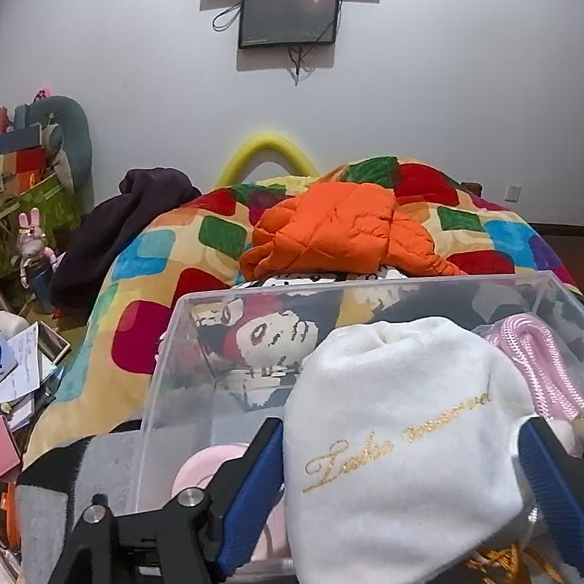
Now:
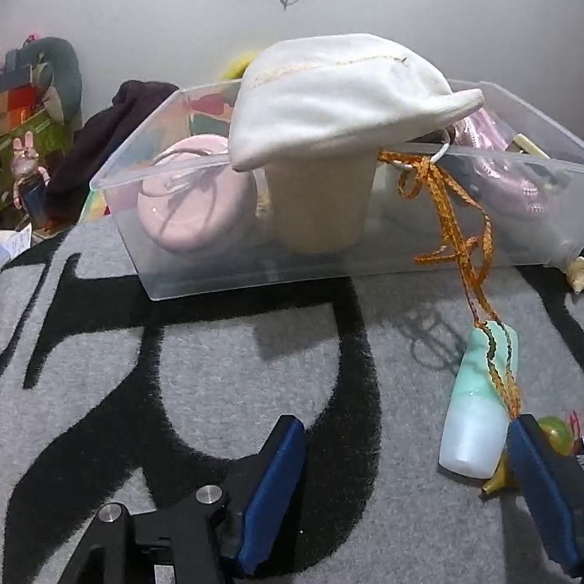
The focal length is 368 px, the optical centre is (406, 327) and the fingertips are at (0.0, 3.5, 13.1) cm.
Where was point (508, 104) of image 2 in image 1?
[563, 307]
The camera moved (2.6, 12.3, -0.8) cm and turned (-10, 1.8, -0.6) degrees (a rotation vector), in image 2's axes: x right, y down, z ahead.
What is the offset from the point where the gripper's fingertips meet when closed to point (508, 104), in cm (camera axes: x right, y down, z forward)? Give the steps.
In image 1: (563, 307)
Lens distortion: too large to triangulate
Depth by eye: about 23.8 cm
Right of the camera: about 7.8 cm
Down from the camera: about -17.1 cm
Offset = (right, down, depth) - fingertips = (7.8, -17.1, 23.8) - (0.0, 3.5, 13.1) = (7.8, -20.6, 10.7) cm
Would the fingertips close on that exact spot? no
